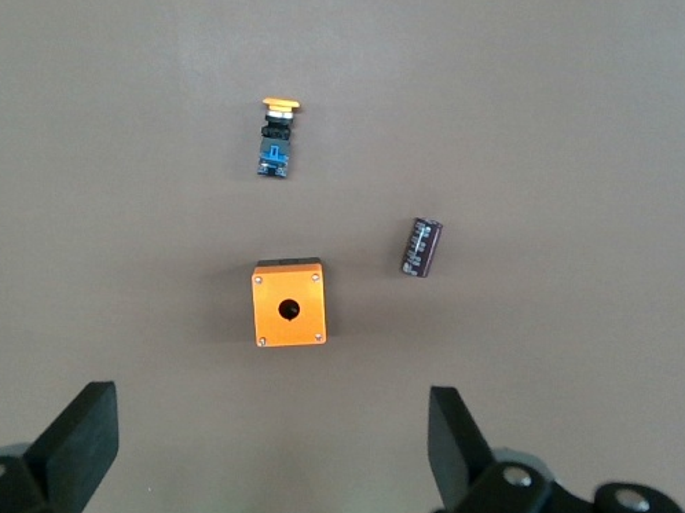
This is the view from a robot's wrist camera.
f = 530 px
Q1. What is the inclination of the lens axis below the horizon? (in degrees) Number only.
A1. 76

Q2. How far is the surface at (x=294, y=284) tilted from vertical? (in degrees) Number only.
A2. 88

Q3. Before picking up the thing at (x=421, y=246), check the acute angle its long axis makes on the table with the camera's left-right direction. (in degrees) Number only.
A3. 72

